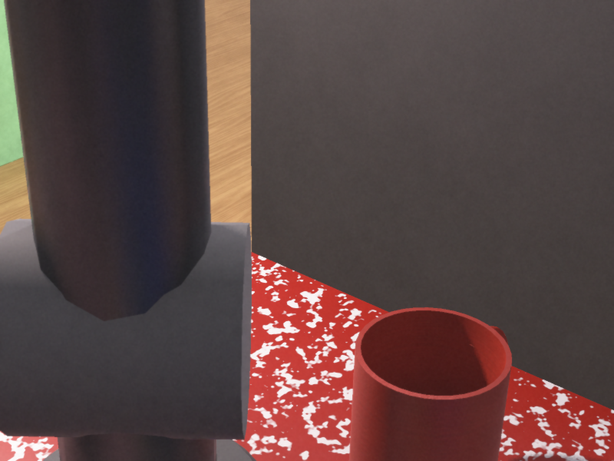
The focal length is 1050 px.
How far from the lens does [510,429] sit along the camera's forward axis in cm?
67.4

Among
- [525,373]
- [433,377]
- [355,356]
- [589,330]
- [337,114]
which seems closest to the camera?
[355,356]

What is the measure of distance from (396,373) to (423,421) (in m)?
0.08

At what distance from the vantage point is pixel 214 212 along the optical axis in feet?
8.17

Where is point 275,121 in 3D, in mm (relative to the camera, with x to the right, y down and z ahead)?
(-31, -106, 1031)

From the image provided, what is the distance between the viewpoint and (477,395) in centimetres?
53.6

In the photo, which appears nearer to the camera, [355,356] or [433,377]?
[355,356]

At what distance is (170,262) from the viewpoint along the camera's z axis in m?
0.46

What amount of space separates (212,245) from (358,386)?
13.4 centimetres

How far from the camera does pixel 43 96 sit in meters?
0.41

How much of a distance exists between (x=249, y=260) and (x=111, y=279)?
89 mm

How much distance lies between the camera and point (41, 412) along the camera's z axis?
1.554ft

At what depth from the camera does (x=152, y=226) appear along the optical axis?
1.454 ft

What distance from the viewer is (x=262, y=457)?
0.65 metres

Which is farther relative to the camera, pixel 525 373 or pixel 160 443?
pixel 525 373

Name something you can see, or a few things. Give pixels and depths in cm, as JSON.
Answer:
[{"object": "mug", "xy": [434, 369], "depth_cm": 62.2}]

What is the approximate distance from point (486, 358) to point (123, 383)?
0.735 feet

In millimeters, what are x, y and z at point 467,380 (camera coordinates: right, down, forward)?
(94, 87, 614)
